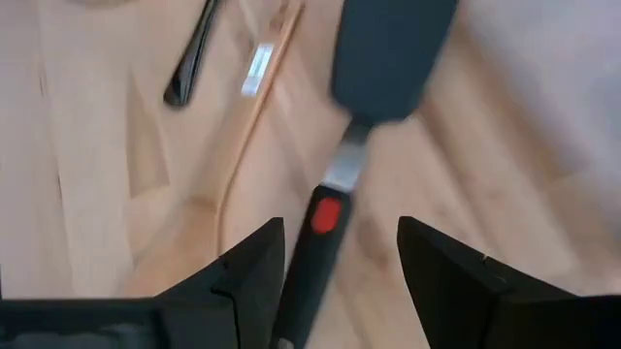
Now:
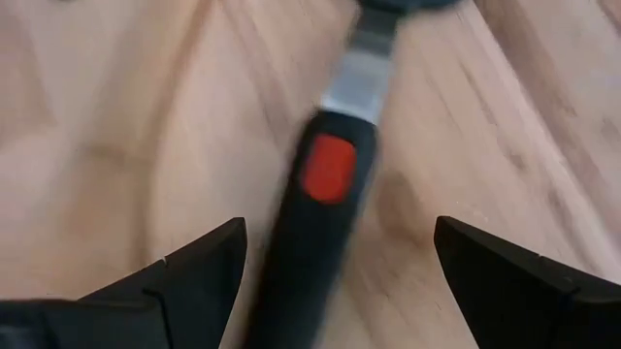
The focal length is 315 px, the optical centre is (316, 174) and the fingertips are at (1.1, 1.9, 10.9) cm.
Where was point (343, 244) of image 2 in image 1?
[335, 257]
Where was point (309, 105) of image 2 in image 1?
[318, 177]
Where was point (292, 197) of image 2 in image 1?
[304, 235]
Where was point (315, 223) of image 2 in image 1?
[319, 244]
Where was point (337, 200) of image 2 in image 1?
[330, 232]
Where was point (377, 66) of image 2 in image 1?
[356, 158]
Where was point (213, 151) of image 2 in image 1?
[261, 203]
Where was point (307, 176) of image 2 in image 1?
[314, 220]
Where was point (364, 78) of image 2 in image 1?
[348, 164]
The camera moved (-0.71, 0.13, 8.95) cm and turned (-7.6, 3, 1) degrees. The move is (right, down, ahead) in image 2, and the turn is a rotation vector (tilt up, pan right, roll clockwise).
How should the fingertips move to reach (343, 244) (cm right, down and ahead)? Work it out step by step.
Match in image 1: (335, 257)
Lens distortion: small
With the camera's turn undone = (335, 257) rotated by (7.6, -3, -1) degrees = (319, 213)
Disparity in y = 213 − 244 = -31 px
Pixels from centre = 213 − 174 = 39 px
Depth = (focal length × move down − pixels from centre × move ahead) / disparity = (315 × 0.13 − 39 × 8.95) / (-31) = (40.95 − 349.05) / (-31) = -308.1 / (-31) = 9.9 cm
Right of the camera = (x − centre x) × depth / focal length = (343 − 316) × 9.9 / 315 = 0.8 cm
Down from the camera = (y − centre y) × depth / focal length = (244 − 174) × 9.9 / 315 = 2.2 cm
Offset = (right, down, depth) − fingertips = (0.8, 2.2, 9.9) − (1.1, 1.9, 10.9) = (-0.3, 0.3, -1.0) cm
Between the fingers? yes
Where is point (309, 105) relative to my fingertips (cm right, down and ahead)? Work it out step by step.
Match in image 1: (318, 177)
Lens distortion: small
With the camera's turn undone = (318, 177) rotated by (7.6, -3, -1) degrees = (301, 135)
Disparity in y = 135 − 105 = 30 px
Pixels from centre = 135 − 174 = -39 px
Depth = (focal length × move down − pixels from centre × move ahead) / disparity = (315 × 0.13 − (-39) × 8.95) / 30 = (40.95 − (-349.05)) / 30 = 390 / 30 = 13.0 cm
Right of the camera = (x − centre x) × depth / focal length = (309 − 316) × 13.0 / 315 = -0.3 cm
Down from the camera = (y − centre y) × depth / focal length = (105 − 174) × 13.0 / 315 = -2.8 cm
Offset = (right, down, depth) − fingertips = (-0.3, -2.8, 13.0) − (1.1, 1.9, 10.9) = (-1.4, -4.7, 2.1) cm
Between the fingers? no
